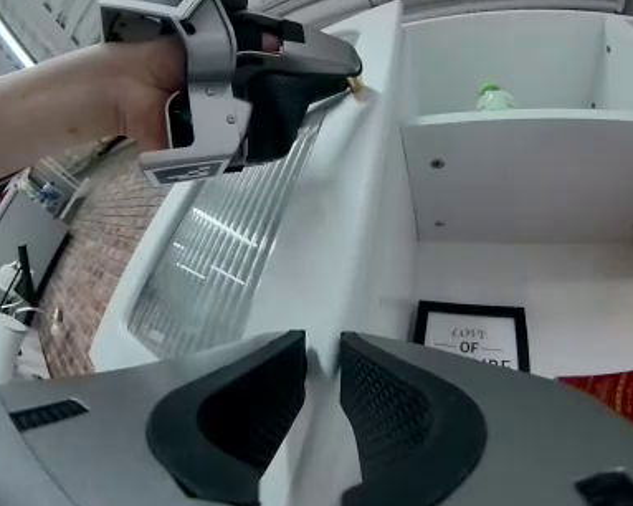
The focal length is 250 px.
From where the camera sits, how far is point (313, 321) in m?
0.126

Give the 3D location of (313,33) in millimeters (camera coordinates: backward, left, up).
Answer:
(-139, 4, 158)

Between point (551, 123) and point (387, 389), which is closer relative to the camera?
point (387, 389)

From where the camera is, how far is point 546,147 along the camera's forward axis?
0.574 ft

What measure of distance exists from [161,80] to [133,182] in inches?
65.60

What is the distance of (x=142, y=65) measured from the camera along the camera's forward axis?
11.1 cm

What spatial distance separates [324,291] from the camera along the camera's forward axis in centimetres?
12.9

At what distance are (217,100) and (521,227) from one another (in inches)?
15.45

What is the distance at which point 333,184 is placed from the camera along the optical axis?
0.147 metres

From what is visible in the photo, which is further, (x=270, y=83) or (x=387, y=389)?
(x=270, y=83)

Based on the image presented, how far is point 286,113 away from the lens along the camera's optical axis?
7.34 inches

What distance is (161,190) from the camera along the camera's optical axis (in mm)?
1078

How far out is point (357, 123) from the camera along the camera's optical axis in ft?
0.525

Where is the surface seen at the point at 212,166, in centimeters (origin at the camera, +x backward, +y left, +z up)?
(-14.7, 6.7, 5.4)

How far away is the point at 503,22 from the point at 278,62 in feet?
1.484

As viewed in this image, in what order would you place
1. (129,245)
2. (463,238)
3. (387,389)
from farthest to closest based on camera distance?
(129,245) → (463,238) → (387,389)

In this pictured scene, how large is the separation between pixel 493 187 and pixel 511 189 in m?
0.023

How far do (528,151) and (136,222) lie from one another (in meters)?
1.372

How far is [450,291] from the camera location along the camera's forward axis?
1.141 feet

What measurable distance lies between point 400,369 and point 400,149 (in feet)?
0.666

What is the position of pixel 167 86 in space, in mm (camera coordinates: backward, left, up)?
(-124, 97, 102)

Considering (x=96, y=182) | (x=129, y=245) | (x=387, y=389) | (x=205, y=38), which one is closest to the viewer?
(x=387, y=389)
